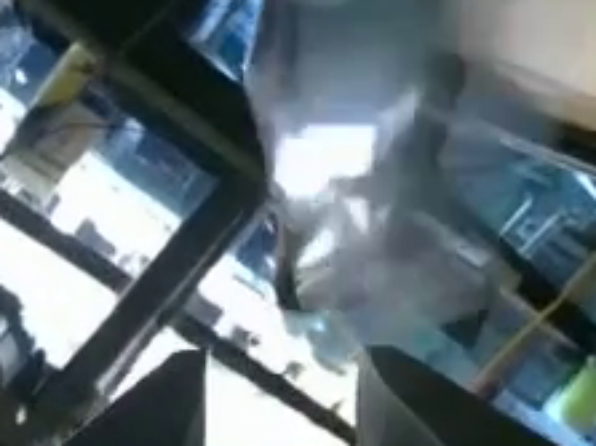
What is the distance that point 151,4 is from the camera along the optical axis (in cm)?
81.3

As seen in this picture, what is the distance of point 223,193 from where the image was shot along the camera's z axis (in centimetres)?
95.0

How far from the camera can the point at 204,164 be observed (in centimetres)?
93.6

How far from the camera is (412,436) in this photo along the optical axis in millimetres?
95

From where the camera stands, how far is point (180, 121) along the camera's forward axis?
87.4 cm

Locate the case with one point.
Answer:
(375, 156)

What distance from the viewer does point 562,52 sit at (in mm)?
418

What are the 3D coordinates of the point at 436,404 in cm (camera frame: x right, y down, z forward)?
(1.5, 2.0, 9.6)

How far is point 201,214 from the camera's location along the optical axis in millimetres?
951

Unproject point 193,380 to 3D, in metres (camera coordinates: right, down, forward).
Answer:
(-0.012, 0.017, 0.095)

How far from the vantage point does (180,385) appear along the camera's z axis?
0.305 feet
